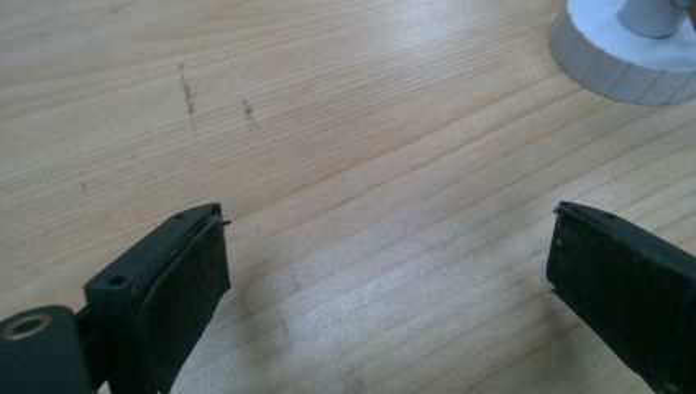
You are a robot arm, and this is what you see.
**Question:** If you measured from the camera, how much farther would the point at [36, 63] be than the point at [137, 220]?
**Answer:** around 38 mm

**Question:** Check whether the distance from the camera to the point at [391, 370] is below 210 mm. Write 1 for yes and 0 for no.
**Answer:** 1

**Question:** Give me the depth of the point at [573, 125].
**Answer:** around 125 mm

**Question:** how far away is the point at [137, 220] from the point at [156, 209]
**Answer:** around 7 mm

